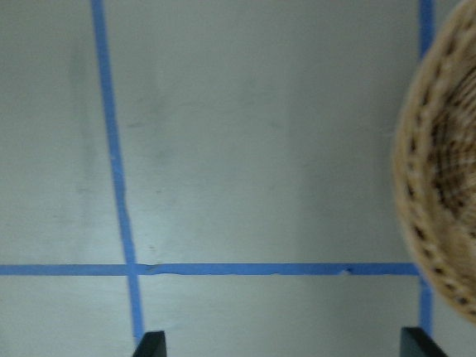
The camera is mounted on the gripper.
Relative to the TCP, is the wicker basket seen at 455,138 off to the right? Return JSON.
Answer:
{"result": true}
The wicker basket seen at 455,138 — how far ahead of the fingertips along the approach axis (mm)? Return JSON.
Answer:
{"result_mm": 113}
